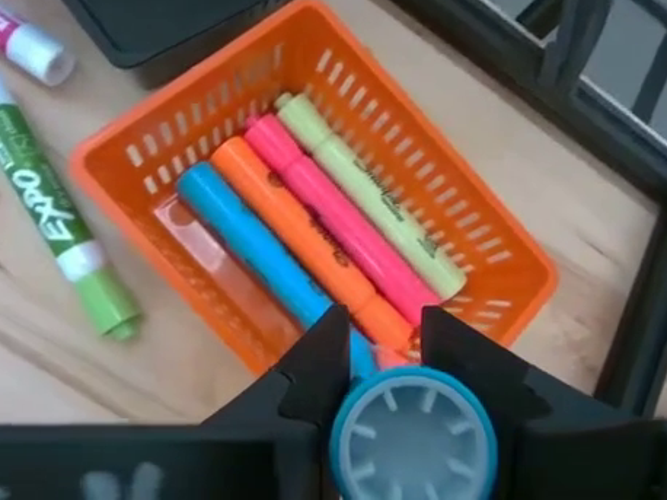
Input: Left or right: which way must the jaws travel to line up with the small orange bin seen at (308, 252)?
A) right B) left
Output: B
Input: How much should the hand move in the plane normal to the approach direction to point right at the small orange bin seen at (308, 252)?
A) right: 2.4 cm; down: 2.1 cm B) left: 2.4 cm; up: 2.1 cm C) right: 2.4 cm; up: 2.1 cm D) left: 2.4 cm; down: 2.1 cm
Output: D
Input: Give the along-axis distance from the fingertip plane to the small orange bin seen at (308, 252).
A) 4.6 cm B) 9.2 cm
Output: B
